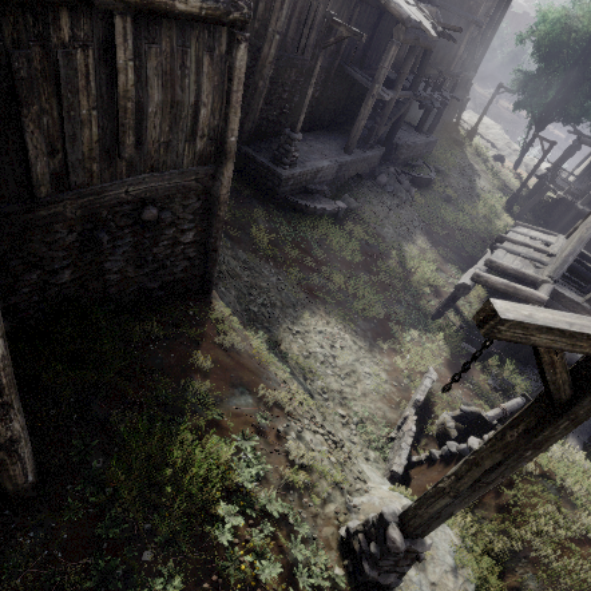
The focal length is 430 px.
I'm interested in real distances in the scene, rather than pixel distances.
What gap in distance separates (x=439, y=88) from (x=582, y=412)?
2677 centimetres

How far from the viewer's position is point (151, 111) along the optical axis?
6220 millimetres

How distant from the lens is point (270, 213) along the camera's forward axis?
16186 mm

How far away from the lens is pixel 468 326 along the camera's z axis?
17.4 metres

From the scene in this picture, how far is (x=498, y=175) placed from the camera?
35.3 meters

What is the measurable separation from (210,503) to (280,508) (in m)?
1.06

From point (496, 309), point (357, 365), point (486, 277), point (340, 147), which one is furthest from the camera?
point (340, 147)

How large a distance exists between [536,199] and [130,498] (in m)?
31.7

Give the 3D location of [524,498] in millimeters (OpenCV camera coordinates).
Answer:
(4250, 3775, 7625)

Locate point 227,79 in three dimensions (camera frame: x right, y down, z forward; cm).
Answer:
(-105, -327, 701)

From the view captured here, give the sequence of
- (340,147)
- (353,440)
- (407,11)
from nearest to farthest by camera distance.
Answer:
(353,440)
(407,11)
(340,147)

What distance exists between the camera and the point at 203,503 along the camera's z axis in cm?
524

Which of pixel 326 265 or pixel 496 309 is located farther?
pixel 326 265

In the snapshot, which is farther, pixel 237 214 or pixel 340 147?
pixel 340 147

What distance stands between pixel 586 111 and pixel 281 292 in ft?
112

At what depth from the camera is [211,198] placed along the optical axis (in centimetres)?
824

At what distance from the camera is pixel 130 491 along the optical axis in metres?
5.47

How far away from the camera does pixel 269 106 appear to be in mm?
17251

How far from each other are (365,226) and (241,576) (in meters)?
16.0

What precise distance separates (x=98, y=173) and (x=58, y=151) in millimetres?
629

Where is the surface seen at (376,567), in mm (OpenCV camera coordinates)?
(1051, 3546, 5205)

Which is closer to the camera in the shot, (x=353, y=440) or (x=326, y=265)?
(x=353, y=440)

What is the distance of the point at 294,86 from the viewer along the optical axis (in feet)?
58.5
